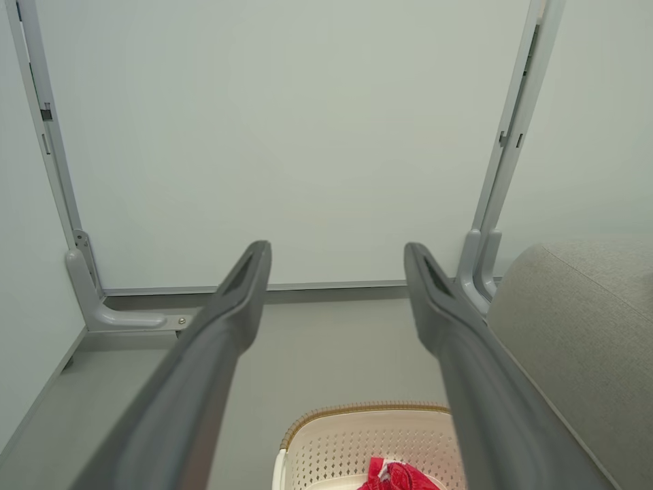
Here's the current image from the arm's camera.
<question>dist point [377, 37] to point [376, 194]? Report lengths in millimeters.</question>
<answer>about 337 millimeters</answer>
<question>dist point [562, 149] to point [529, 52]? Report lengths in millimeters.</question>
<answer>about 269 millimeters</answer>
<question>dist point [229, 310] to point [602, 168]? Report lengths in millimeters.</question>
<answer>about 1149 millimeters</answer>
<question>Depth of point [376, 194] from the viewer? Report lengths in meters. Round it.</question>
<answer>about 0.81 meters</answer>
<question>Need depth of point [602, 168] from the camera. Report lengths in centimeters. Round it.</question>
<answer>about 89 centimeters</answer>
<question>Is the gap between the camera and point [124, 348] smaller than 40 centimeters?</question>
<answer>no</answer>
